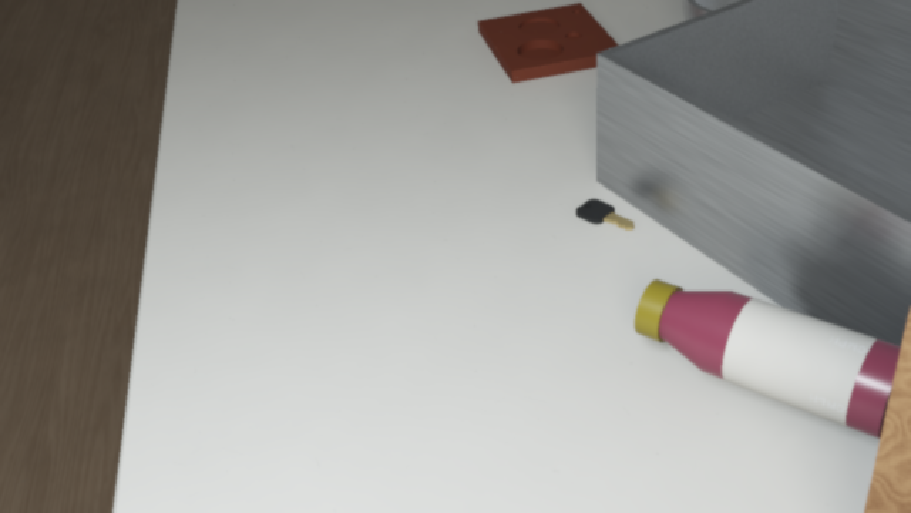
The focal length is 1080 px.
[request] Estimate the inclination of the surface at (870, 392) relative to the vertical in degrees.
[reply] 34 degrees
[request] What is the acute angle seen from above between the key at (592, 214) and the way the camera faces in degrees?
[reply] 43 degrees
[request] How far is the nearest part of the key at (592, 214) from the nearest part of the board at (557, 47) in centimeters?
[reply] 17.2 centimeters
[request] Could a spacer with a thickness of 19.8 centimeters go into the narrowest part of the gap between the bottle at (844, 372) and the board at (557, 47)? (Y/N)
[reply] Y
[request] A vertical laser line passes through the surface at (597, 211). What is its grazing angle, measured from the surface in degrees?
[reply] 89 degrees
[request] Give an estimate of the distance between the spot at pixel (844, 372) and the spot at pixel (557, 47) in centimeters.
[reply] 42.6 centimeters
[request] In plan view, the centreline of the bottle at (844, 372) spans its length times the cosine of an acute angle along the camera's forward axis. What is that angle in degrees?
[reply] 51 degrees
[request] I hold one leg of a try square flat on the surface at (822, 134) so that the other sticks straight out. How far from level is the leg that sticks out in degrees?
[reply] 90 degrees
